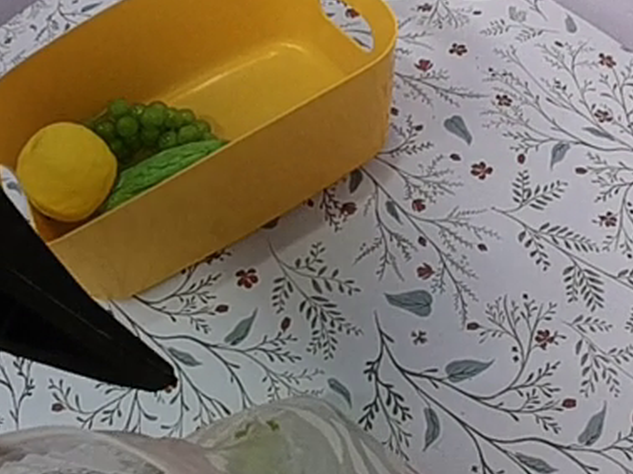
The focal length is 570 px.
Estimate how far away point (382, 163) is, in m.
0.44
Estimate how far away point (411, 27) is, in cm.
50.0
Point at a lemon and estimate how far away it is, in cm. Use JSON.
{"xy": [66, 168], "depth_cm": 40.0}
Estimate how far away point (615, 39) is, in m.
0.44
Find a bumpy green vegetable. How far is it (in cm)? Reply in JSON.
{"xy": [156, 164], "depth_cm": 43.5}
